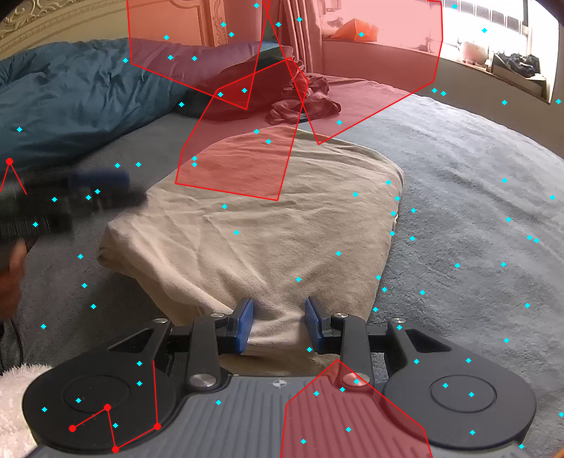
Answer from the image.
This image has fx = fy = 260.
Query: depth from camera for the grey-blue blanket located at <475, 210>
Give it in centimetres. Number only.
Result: 25.0
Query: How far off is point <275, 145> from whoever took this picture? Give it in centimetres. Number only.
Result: 27.7
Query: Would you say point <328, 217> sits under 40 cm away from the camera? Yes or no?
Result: Yes
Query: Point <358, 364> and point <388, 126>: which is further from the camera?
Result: point <388, 126>
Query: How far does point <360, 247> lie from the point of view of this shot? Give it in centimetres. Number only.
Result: 18.6
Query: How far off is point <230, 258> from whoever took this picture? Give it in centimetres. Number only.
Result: 18.9
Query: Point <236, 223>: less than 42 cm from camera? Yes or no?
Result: Yes
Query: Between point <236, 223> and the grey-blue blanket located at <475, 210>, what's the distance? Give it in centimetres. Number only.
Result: 27.5
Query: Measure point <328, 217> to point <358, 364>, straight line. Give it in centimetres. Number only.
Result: 15.6
